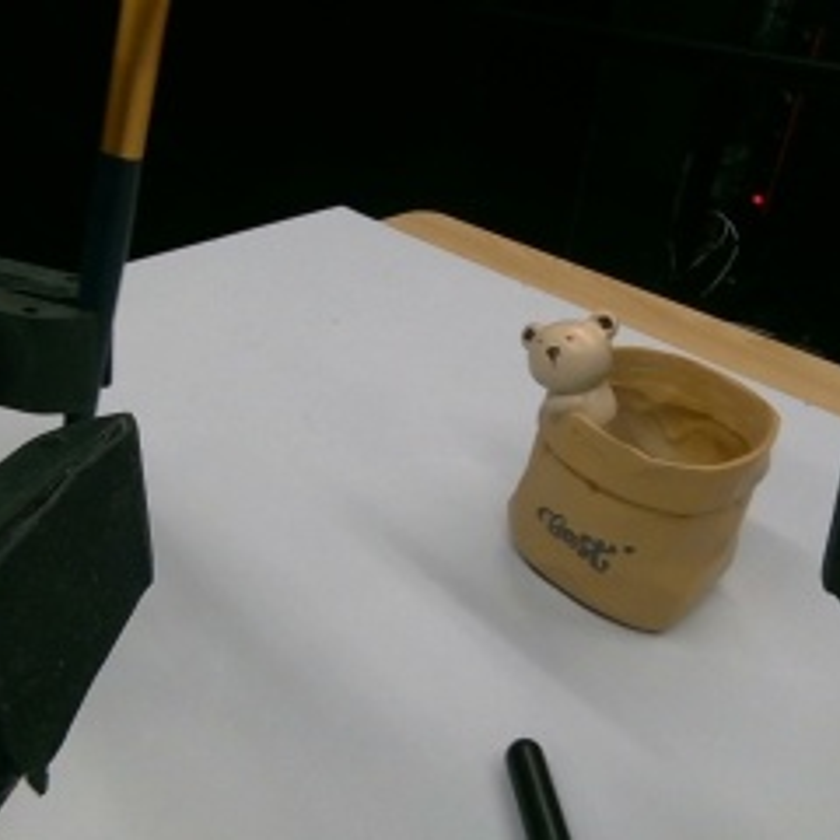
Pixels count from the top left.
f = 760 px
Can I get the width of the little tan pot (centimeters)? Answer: 7.3 centimeters.
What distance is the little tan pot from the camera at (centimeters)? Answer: 24.5 centimeters.
